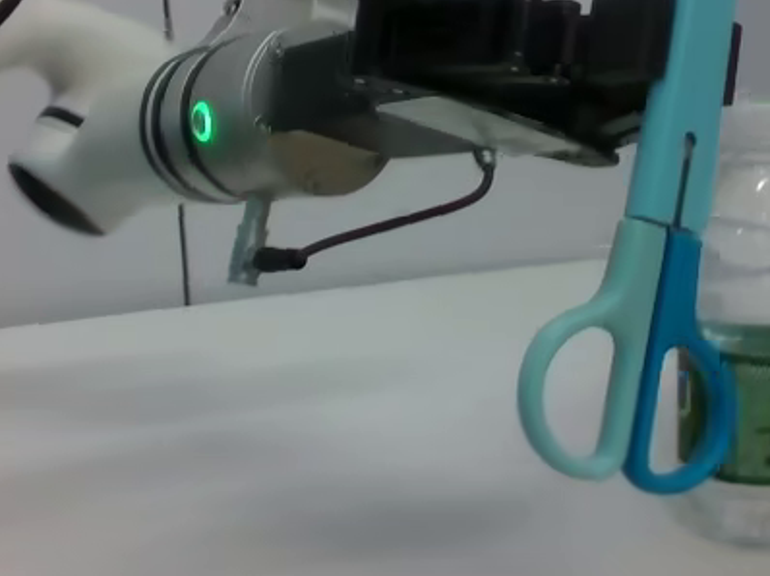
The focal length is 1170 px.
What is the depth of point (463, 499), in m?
0.52
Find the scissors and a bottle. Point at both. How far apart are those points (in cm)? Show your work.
Scissors: pixel (645, 300), depth ≈ 30.7 cm
Bottle: pixel (765, 283), depth ≈ 45.4 cm
Gap across the image ≈ 7.4 cm
Depth gap = 45.4 - 30.7 = 14.7 cm
Distance = √(gap across the image² + depth gap²) = √(7.4² + 14.7²) = 16.5 cm
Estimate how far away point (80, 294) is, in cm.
86.2
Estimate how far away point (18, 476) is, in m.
0.56
